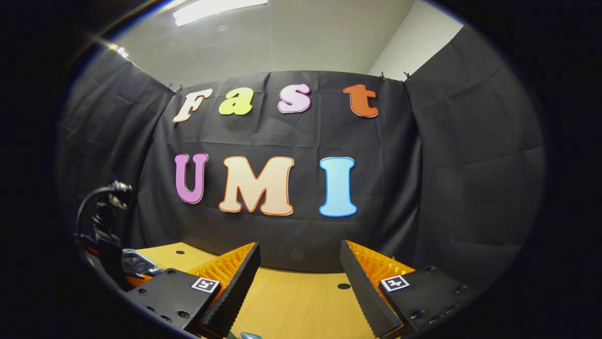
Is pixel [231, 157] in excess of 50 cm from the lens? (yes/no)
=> yes
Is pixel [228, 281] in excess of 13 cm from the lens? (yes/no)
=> no
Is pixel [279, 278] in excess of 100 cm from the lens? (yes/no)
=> no
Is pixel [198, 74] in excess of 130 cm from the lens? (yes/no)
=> yes
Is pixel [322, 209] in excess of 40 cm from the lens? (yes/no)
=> yes
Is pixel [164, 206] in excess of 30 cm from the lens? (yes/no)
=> yes
